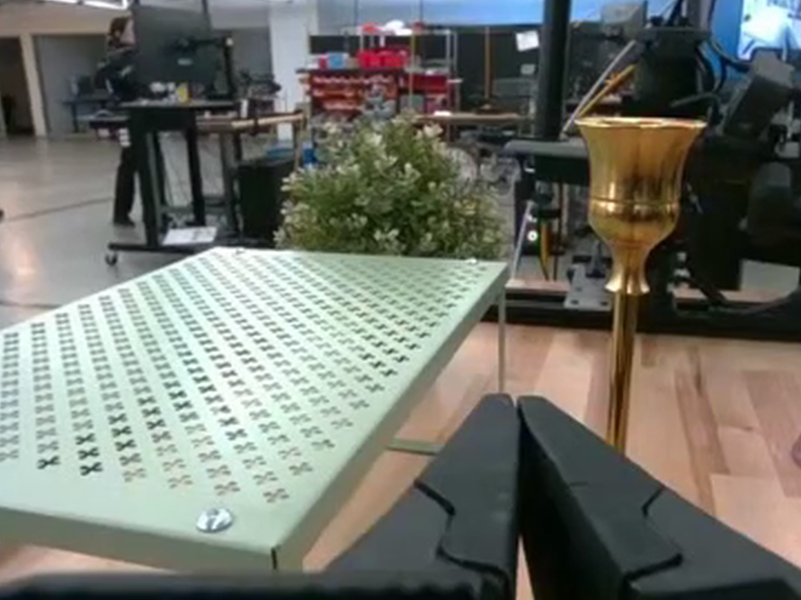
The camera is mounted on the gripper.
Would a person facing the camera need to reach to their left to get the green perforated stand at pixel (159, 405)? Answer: no
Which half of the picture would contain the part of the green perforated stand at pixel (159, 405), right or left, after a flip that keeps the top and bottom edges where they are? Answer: right
